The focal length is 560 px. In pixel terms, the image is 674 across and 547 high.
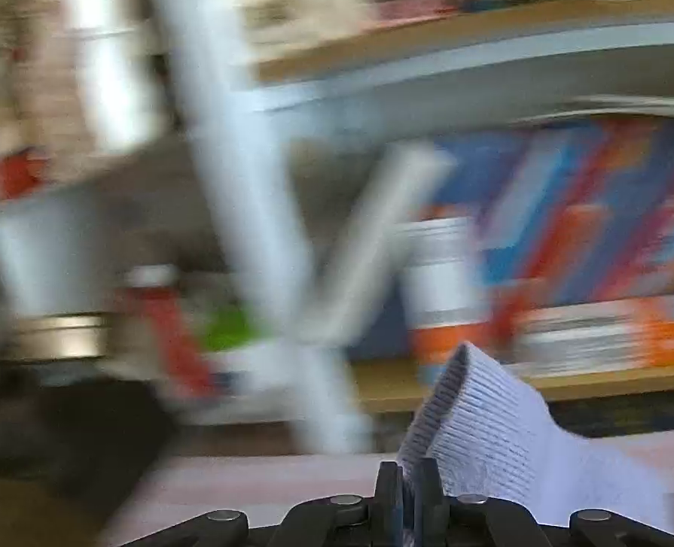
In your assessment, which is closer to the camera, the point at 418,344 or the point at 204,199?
the point at 418,344

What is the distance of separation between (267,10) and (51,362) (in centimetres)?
42.7

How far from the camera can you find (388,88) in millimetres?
633

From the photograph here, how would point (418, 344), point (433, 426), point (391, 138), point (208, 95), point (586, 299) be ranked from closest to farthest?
point (433, 426), point (208, 95), point (586, 299), point (418, 344), point (391, 138)

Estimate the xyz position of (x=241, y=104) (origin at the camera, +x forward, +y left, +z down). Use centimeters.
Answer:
(39.4, 7.1, -12.4)

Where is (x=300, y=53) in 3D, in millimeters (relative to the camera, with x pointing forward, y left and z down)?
(390, 30, -161)

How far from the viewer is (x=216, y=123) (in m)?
0.403

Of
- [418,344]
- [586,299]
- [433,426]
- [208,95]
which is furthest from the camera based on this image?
[418,344]

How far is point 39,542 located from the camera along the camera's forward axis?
35.9cm

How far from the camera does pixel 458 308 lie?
1.428ft

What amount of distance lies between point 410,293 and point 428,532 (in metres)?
0.393

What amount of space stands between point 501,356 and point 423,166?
172 millimetres

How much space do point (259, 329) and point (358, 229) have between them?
0.187 meters

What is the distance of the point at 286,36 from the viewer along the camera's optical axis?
386 mm

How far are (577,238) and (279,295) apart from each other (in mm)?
248

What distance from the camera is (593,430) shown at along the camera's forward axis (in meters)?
0.472

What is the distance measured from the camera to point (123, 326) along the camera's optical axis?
64.3 centimetres

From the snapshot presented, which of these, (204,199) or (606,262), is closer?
(606,262)

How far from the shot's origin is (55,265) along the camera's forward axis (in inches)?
27.51

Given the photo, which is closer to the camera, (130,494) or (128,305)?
(130,494)

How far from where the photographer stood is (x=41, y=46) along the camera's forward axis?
43.0cm

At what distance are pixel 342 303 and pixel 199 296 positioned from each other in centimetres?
29.5

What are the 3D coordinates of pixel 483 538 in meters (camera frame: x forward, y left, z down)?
(0.088, -0.025, 0.046)
